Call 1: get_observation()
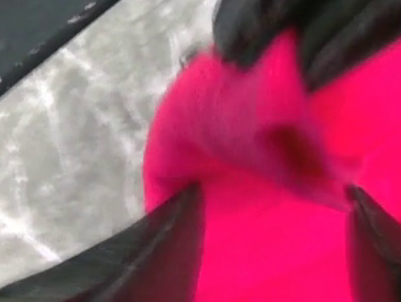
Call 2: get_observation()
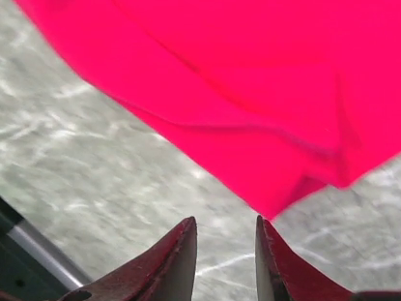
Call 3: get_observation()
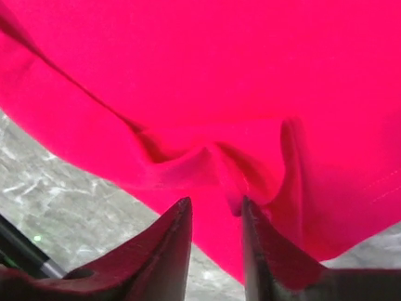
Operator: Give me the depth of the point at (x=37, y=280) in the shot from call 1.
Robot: Roughly 8.9 centimeters
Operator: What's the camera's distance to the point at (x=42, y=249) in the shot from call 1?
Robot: Roughly 28.6 centimeters
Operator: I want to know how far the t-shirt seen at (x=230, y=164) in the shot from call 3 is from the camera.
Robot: Roughly 16.5 centimeters
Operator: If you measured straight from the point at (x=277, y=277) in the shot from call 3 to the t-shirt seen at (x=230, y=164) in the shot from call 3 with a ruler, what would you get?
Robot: Roughly 9.8 centimeters
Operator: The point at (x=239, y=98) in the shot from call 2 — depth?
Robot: Roughly 21.1 centimeters
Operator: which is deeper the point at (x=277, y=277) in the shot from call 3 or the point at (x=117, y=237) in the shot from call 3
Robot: The point at (x=117, y=237) in the shot from call 3
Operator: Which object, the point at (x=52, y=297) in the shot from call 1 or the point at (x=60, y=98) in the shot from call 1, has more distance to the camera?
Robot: The point at (x=60, y=98) in the shot from call 1
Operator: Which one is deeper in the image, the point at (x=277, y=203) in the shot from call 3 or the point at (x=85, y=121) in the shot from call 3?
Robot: The point at (x=85, y=121) in the shot from call 3
